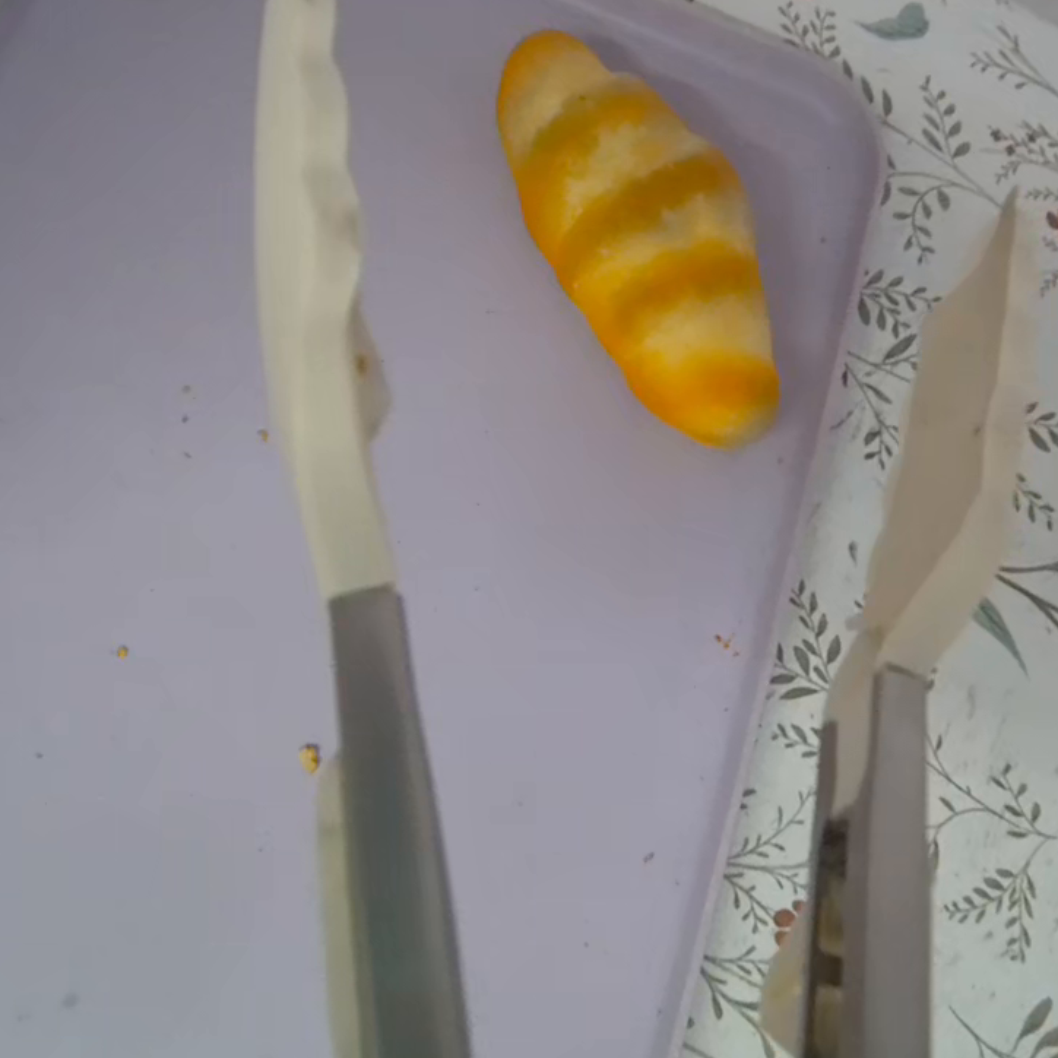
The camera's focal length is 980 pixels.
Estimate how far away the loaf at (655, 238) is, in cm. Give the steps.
Physical span ≈ 12.8 cm
Opposite edges: (522, 41), (774, 414)
Span in the image = √((774 - 522)² + (414 - 41)²) = 450 px
Distance = focal length × physical span / span in the image = 980 × 12.8 / 450 = 27.9 cm
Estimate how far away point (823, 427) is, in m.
0.317
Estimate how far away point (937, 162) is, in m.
0.350
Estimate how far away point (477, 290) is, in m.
0.303
